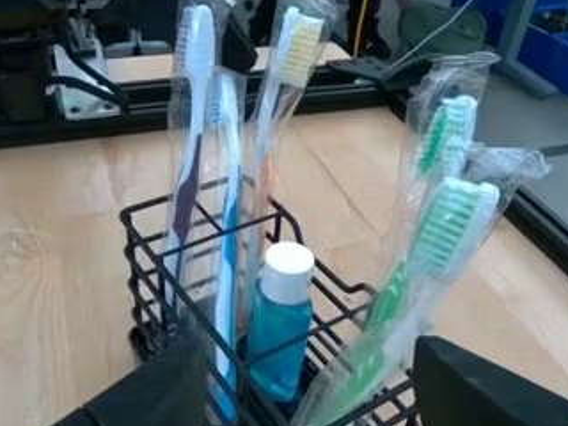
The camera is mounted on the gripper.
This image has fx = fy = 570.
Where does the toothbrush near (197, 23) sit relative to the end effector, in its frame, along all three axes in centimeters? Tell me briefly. 3.4 centimeters left, 6.4 centimeters up and 16.5 centimeters forward from the fingertips.
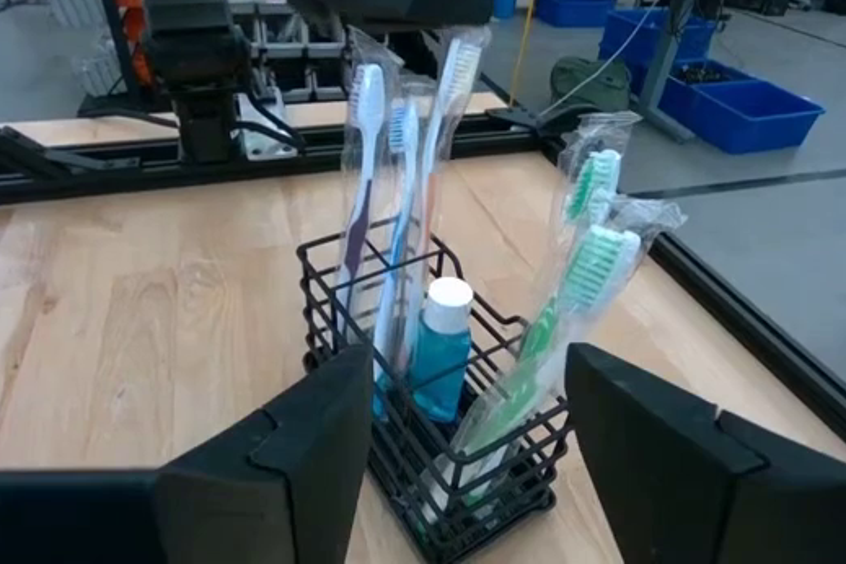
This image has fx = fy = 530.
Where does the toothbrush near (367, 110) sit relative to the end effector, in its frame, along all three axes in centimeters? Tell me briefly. 3.5 centimeters left, 4.0 centimeters up and 16.5 centimeters forward from the fingertips.
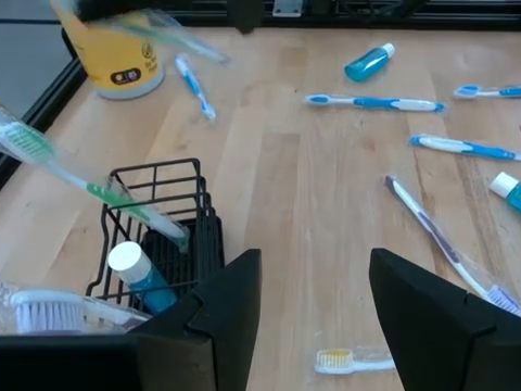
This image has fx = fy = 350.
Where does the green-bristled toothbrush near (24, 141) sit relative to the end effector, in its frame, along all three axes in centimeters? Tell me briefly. 15.5 centimeters left, 1.9 centimeters up and 9.8 centimeters forward from the fingertips.
